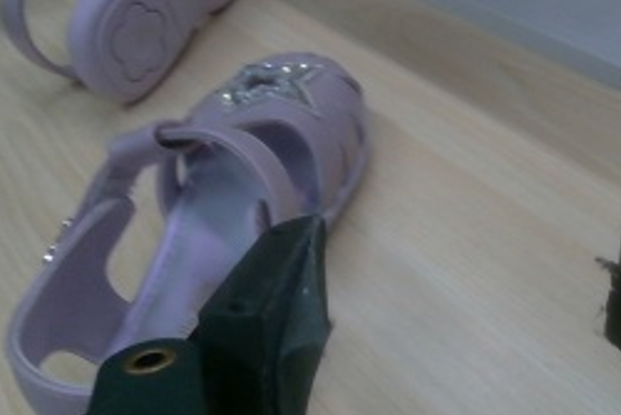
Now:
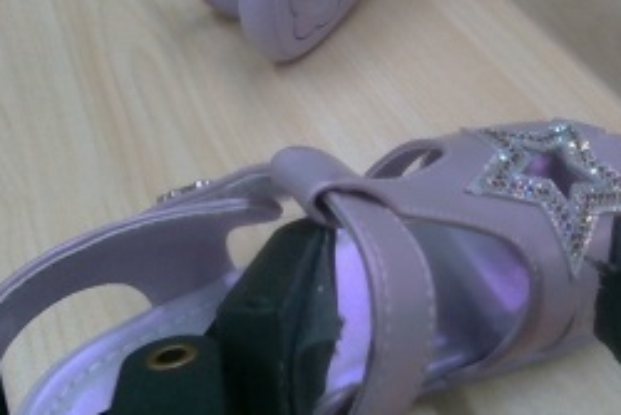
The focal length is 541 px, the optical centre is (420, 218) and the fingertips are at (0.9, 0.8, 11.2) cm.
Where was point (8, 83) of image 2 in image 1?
out of view
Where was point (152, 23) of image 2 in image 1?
[22, 101]
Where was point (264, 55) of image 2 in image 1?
[113, 101]
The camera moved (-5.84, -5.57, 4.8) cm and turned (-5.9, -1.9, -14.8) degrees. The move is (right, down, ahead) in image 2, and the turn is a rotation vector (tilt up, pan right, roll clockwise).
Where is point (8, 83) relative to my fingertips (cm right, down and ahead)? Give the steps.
In image 1: out of view, so can't triangulate
Estimated depth ≈ 20.0 cm
Right of the camera ≈ -15.4 cm
Down from the camera ≈ -5.0 cm
From the fingertips = (right, down, depth) - fingertips = (-15.4, -5.0, 20.0) - (0.9, 0.8, 11.2) = (-16.3, -5.8, 8.8) cm
If I closed now, would that point be between the fingertips? no
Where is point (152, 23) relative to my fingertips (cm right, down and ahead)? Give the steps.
In image 1: (22, 101)
Lens distortion: small
With the camera's turn undone = (22, 101) rotated by (5.9, 1.9, 14.8) degrees = (85, -53)
Disparity in y = -53 - 23 = -76 px
Pixels from centre = -53 - 218 = -271 px
Depth = (focal length * move down - pixels from centre * move ahead) / disparity = (541 * (-5.57) - (-271) * 4.8) / (-76) = (-3013.37 - (-1300.8)) / (-76) = -1712.57 / (-76) = 22.5 cm
Right of the camera = (x - centre x) * depth / focal length = (152 - 420) * 22.5 / 541 = -11.1 cm
Down from the camera = (y - centre y) * depth / focal length = (23 - 218) * 22.5 / 541 = -8.1 cm
From the fingertips = (right, down, depth) - fingertips = (-11.1, -8.1, 22.5) - (0.9, 0.8, 11.2) = (-12.0, -8.9, 11.3) cm
If I closed now, would that point be between the fingertips? no
